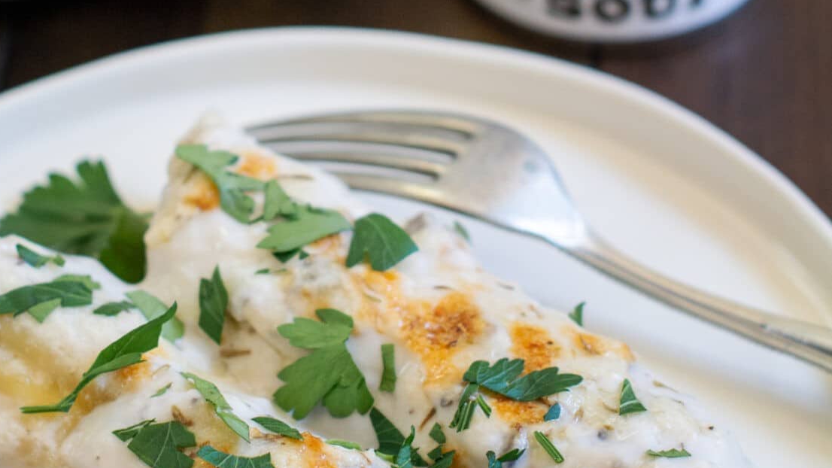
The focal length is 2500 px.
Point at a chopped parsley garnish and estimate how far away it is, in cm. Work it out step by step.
Location: (111, 360)
Endpoints: (23, 412), (176, 309)
Span in the image = sqrt((176 - 23)^2 + (412 - 309)^2) = 184 px
Actual span ≈ 2.8 cm
Depth = focal length * actual span / span in the image = 2500 * 2.8 / 184 = 38.0 cm
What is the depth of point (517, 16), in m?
0.501
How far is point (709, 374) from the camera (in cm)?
41.7
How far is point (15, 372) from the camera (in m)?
0.387
